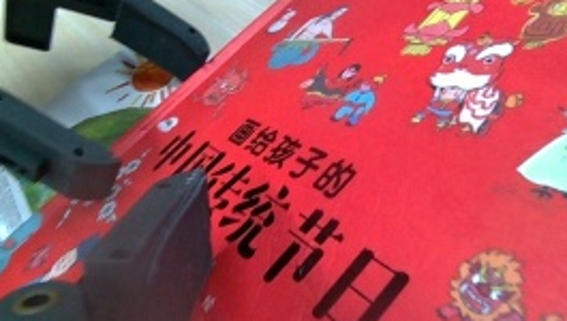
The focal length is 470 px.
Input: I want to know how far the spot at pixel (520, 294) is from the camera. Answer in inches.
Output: About 2.4 inches.
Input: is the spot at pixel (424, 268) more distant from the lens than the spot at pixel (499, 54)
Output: No.
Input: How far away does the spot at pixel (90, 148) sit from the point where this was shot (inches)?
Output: About 5.7 inches.
